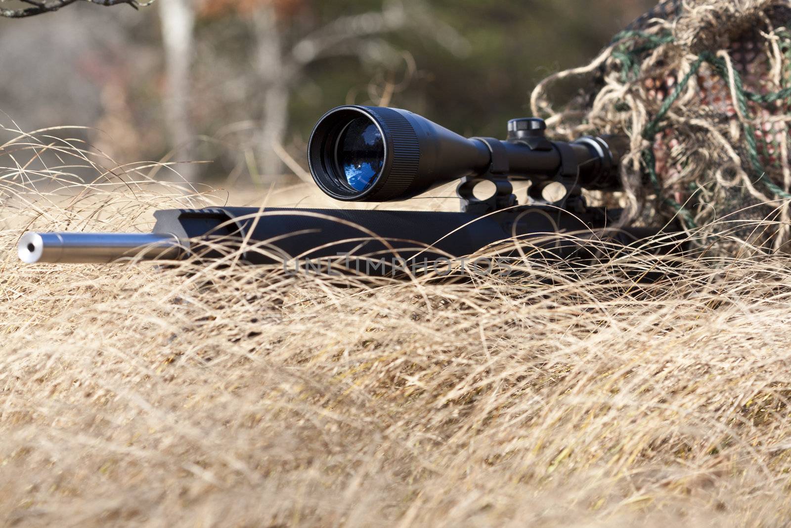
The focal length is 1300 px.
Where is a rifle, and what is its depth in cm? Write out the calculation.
Position in the image: (388, 176)
Edges: (18, 248), (616, 176)
Size in the image = √((616 − 18)² + (248 − 176)²) = 602 px
Real size ≈ 41.5 cm
Depth = focal length × real size ÷ size in the image = 1300 × 41.5 ÷ 602 = 89.6 cm
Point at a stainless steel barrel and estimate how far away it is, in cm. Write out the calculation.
Position in the image: (97, 247)
Edges: (18, 247), (184, 245)
Size in the image = √((184 − 18)² + (247 − 245)²) = 166 px
Real size ≈ 9.8 cm
Depth = focal length × real size ÷ size in the image = 1300 × 9.8 ÷ 166 = 76.7 cm
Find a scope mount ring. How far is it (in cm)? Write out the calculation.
Position in the image: (490, 202)
Edges: (457, 195), (514, 194)
Size in the image = √((514 − 457)² + (195 − 194)²) = 57 px
Real size ≈ 4.3 cm
Depth = focal length × real size ÷ size in the image = 1300 × 4.3 ÷ 57 = 98.1 cm
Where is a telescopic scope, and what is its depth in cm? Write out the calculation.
Position in the image: (443, 155)
Edges: (308, 150), (619, 160)
Size in the image = √((619 − 308)² + (160 − 150)²) = 311 px
Real size ≈ 21.9 cm
Depth = focal length × real size ÷ size in the image = 1300 × 21.9 ÷ 311 = 91.5 cm
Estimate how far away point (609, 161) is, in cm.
108.3
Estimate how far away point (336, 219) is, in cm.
83.0
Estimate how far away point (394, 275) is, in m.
0.873
